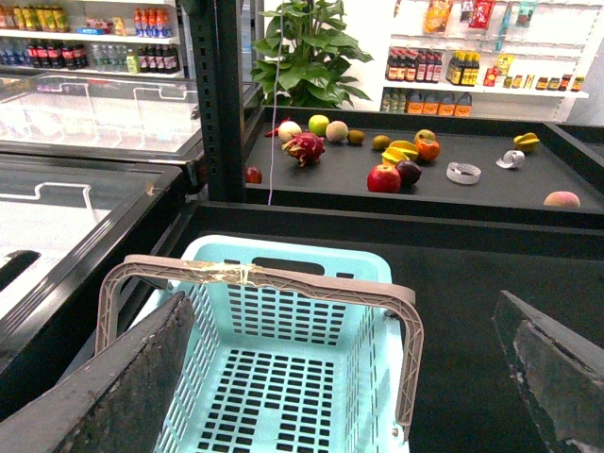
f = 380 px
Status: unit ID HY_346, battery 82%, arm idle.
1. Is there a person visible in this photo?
No, nobody can be seen in it.
2. is the surface at column 173, row 233 more distant from the lens than the surface at column 162, row 369
Write 1 for yes and 0 for no.
1
3. Determine the distance from the surface at column 398, row 195 to the basket at column 282, row 275. A rough figure will do.
Straight line: 29in.
4. What's the length of the vector from the surface at column 173, row 233 to the surface at column 269, row 389? A rough figure will do.
Around 16in, point to point.
5. which of the basket at column 282, row 275 and the surface at column 398, row 195 does the camera see from farther away
The surface at column 398, row 195 is deeper.
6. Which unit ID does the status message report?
HY_346
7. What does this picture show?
It shows a store-like scene with an empty light green basket in front, fruit on a dark display counter, a leafy plant, and shelves of bottles behind.
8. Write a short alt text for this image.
An empty pale green basket with a raised handle in front of a dark grocery display holding scattered fruit.
